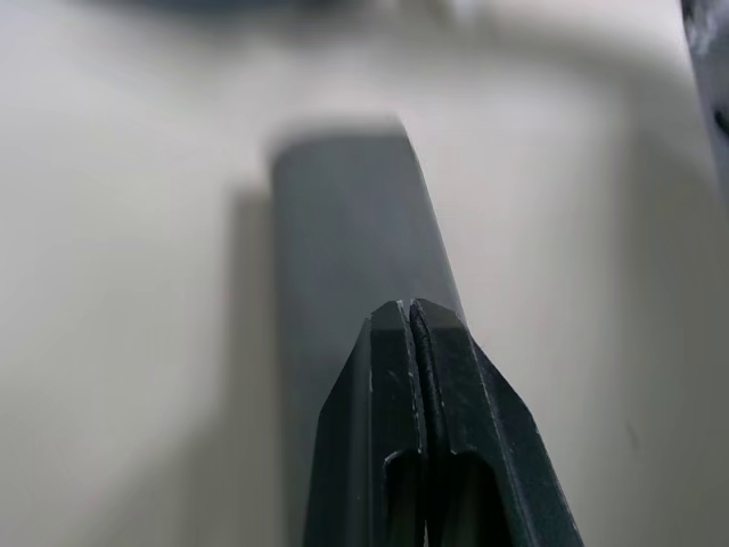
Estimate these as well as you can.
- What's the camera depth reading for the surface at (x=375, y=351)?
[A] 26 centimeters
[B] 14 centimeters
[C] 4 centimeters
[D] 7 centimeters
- [D]
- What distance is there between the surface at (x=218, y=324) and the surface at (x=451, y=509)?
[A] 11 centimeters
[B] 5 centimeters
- [A]
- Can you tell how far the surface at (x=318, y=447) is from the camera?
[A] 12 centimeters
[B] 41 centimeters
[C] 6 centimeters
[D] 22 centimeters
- [C]
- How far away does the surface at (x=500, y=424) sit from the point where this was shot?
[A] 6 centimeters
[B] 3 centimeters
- [A]
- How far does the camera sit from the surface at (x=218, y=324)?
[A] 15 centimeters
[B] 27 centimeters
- [A]
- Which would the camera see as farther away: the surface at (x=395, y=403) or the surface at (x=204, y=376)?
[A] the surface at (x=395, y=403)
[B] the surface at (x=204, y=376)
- [B]
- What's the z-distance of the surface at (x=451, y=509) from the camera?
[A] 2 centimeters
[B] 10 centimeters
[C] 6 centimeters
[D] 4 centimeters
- [C]
